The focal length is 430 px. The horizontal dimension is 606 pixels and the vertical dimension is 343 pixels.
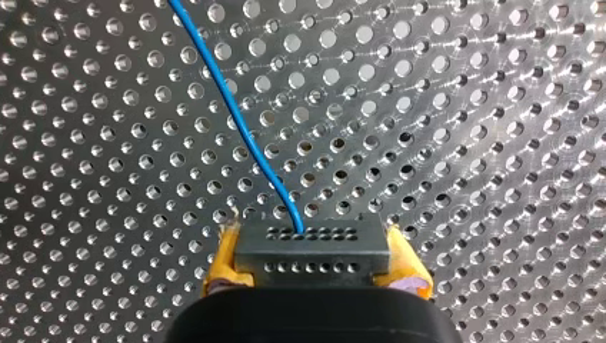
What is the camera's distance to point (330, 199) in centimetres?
27.0

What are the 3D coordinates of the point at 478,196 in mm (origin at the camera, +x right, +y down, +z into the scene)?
(105, 8, 262)

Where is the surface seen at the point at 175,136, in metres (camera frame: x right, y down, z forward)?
(-0.080, -0.029, 0.265)

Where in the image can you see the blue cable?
(236,113)

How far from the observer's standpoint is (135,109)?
0.857ft

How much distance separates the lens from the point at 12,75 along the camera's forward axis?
0.854 ft

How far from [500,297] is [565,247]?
5.0 cm

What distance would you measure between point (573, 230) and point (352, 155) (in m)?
0.14

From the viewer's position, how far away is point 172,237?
0.29m

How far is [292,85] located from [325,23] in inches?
1.49

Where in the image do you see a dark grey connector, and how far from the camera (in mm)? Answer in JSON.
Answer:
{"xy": [312, 239], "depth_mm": 132}

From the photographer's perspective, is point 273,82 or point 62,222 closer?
point 273,82

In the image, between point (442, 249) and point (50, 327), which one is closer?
point (442, 249)

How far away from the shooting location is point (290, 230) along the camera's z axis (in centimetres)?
13.5

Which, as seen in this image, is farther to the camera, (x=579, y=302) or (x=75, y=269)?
(x=75, y=269)

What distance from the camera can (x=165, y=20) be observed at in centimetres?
24.3

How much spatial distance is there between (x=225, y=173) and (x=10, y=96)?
5.47 inches

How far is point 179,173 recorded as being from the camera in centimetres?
27.2

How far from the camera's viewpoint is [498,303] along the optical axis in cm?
28.4
